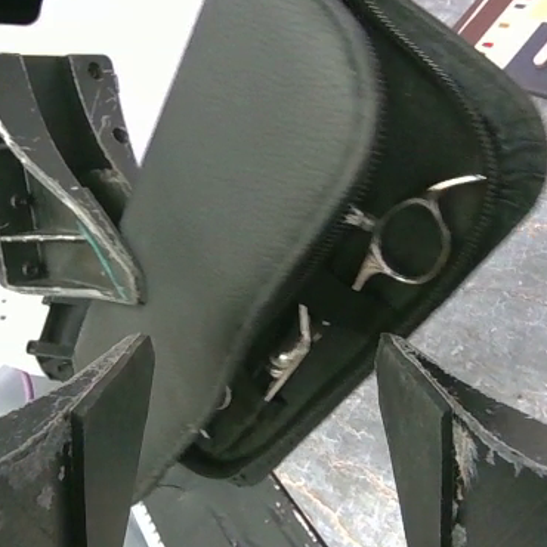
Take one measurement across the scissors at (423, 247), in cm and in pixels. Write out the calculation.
True span ~ 2.2 cm
Opposite edges: (408, 198), (433, 277)
Span in pixels = sqrt((433 - 408)**2 + (277 - 198)**2) = 83 px
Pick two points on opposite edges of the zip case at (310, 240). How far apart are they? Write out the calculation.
True span ~ 10.6 cm
Opposite edges: (141, 176), (450, 294)
Span in pixels = sqrt((450 - 141)**2 + (294 - 176)**2) = 331 px
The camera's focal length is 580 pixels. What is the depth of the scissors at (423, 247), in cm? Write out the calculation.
Depth = focal length * true span / span in pixels = 580 * 2.2 / 83 = 15.4 cm
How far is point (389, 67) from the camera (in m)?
0.14
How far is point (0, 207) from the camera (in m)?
0.24
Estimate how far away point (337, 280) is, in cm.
17.5
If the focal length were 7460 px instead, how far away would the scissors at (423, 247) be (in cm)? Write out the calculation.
Depth = focal length * true span / span in pixels = 7460 * 2.2 / 83 = 197.7 cm
